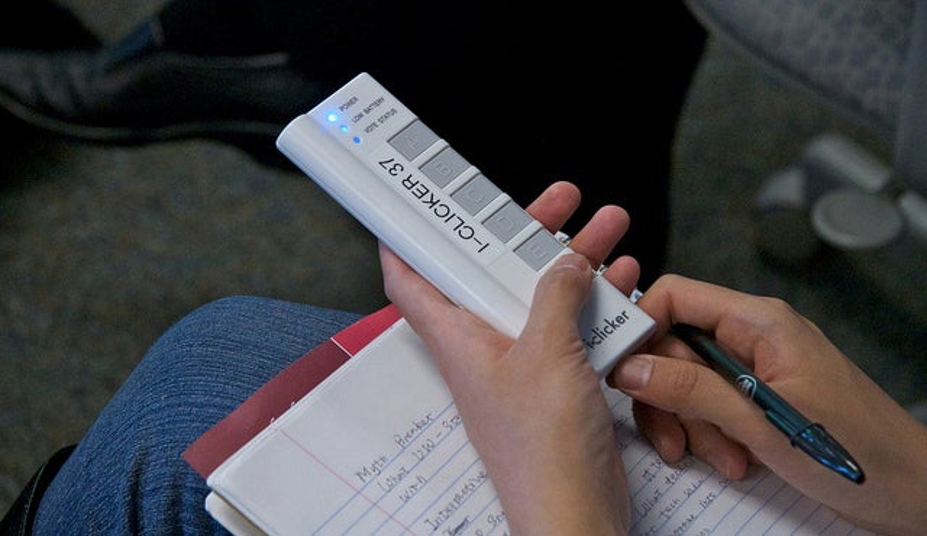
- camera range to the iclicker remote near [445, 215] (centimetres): 59.9
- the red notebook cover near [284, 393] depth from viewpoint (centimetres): 59.8
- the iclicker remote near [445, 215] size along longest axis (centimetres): 14.9
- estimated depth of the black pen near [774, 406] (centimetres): 55.8
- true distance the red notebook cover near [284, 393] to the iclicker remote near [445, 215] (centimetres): 8.9
